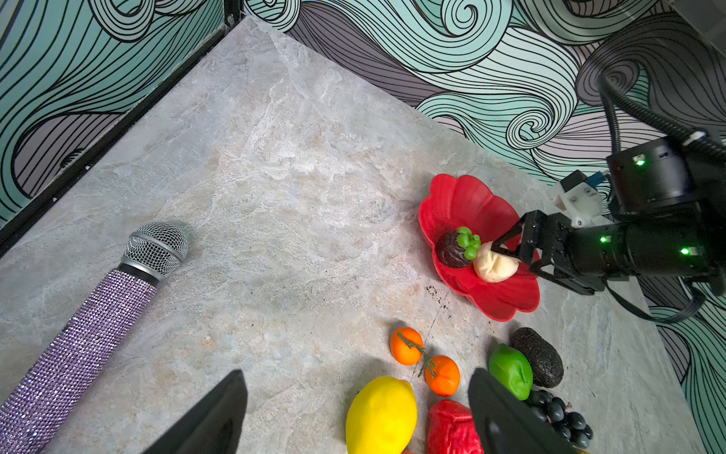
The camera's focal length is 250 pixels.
Between the purple glitter microphone and the avocado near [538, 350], which object is the closer one to the gripper's fingertips?
purple glitter microphone
Name the horizontal side of the small wrinkled lemon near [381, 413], as seen in the picture, where the gripper is.
left
For reaching the small wrinkled lemon, does the purple glitter microphone go up or down in the picture?
down
To reach where the avocado sits, must the small wrinkled lemon move closer to the camera or farther from the camera?
farther
